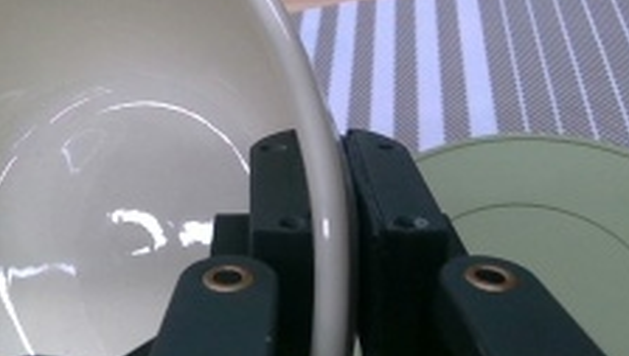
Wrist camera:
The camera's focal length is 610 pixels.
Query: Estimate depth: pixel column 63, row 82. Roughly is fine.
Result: 168 mm
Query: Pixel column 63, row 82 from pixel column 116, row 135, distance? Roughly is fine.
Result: 22 mm
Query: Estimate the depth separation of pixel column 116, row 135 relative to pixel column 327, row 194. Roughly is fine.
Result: 91 mm
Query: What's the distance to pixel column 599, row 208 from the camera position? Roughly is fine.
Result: 228 mm
